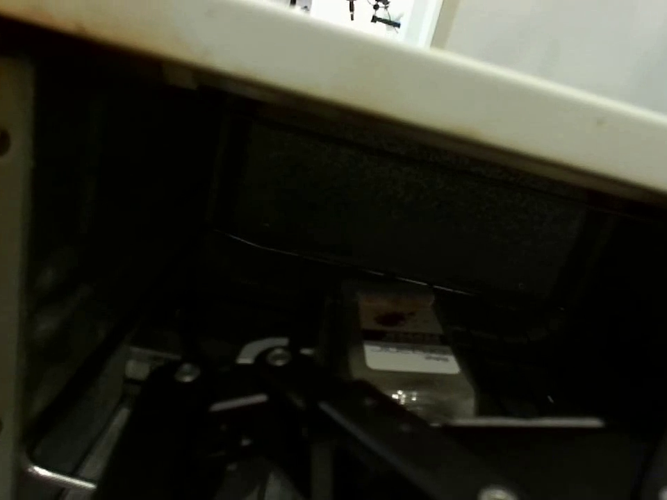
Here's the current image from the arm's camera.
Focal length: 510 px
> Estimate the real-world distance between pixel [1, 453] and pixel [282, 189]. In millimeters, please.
229 mm
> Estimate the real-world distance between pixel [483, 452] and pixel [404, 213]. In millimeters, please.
271 mm
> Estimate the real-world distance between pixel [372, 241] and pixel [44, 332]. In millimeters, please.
237 mm
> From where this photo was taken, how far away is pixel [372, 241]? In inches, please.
14.1 in
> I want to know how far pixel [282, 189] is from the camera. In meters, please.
0.343 m
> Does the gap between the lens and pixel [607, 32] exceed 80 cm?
yes
